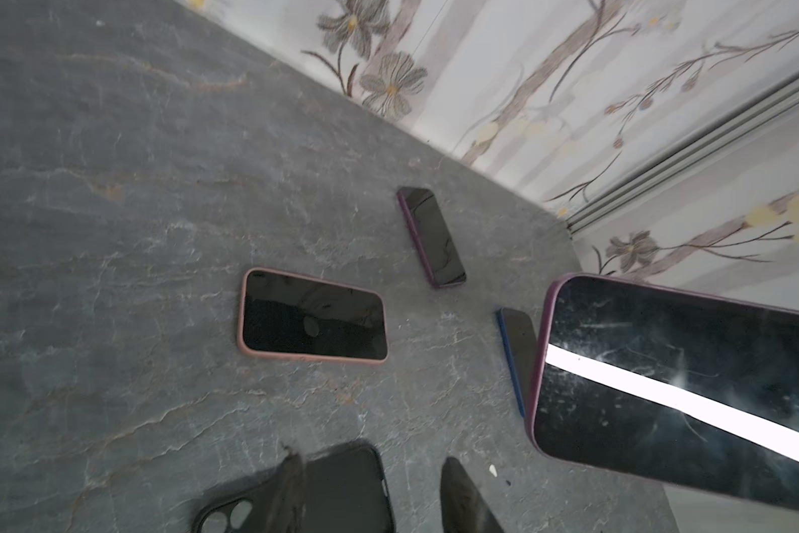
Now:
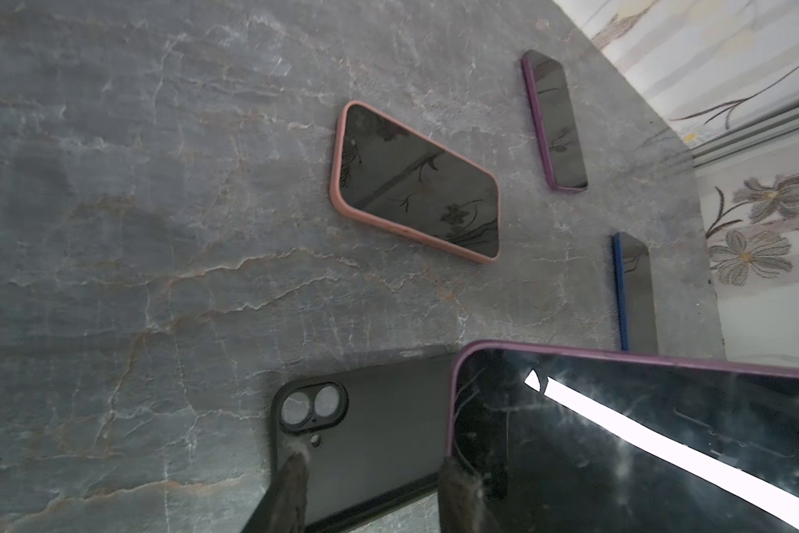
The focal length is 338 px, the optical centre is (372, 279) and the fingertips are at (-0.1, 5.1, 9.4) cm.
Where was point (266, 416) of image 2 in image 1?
out of view
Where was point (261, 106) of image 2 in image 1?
[178, 289]
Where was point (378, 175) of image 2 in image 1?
[277, 317]
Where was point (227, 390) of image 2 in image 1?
[154, 523]
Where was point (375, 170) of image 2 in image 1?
[274, 314]
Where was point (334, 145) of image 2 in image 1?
[239, 304]
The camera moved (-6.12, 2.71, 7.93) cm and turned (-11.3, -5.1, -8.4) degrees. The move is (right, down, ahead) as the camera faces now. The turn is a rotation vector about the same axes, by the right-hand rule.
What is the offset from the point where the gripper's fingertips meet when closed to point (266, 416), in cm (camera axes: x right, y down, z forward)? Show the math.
Same point in image 1: out of view, so can't triangulate
Estimated depth ≈ 17.0 cm
Right of the camera ≈ -5.4 cm
Down from the camera ≈ 6.5 cm
Offset = (right, down, depth) - fingertips = (-5.4, 6.5, 17.0) - (-0.1, 5.1, 9.4) = (-5.3, 1.4, 7.6) cm
Between the fingers? no
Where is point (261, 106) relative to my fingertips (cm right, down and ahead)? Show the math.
Same point in image 1: (178, 289)
Lens distortion: small, but non-square pixels can throw off triangulation
Estimated depth ≈ 19.8 cm
Right of the camera ≈ -6.6 cm
Down from the camera ≈ -9.5 cm
Offset = (right, down, depth) - fingertips = (-6.6, -9.5, 19.8) - (-0.1, 5.1, 9.4) = (-6.5, -14.6, 10.4) cm
Between the fingers? no
